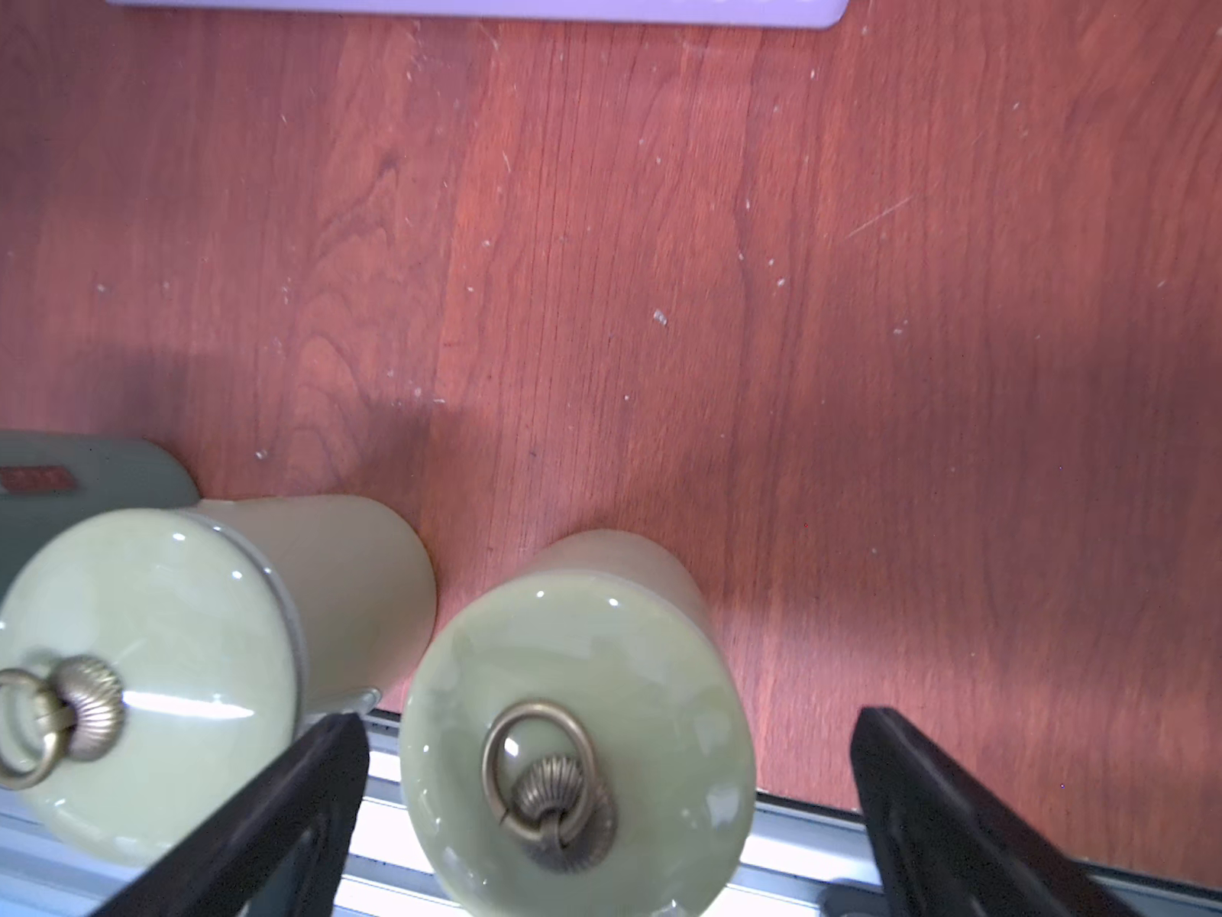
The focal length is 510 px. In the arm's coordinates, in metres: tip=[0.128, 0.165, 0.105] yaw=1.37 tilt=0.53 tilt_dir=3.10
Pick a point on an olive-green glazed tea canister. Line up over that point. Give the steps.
Olive-green glazed tea canister: pixel (577, 659)
Where the gripper would land: (621, 734)
Error right in the image ≈ -0.009 m
Error up in the image ≈ 0.013 m
Image right, in the arm's axes = (cos(yaw), sin(yaw)) = (cos(1.37), sin(1.37)) = (0.199, 0.980)
Image up, in the arm's axes = (-sin(yaw), cos(yaw)) = (-0.980, 0.199)
Move = error right × image right + error up × image up = -0.009 × (0.199, 0.980) + 0.013 × (-0.980, 0.199) = (-0.015, -0.006) m
Target = tip + move = (0.128, 0.165) + (-0.015, -0.006) = (0.113, 0.159) m
Length of the move = √((-0.015)² + (-0.006)²) = 0.016 m
Already lined up (within 0.02 m)? 0.016 < 0.02, so yes
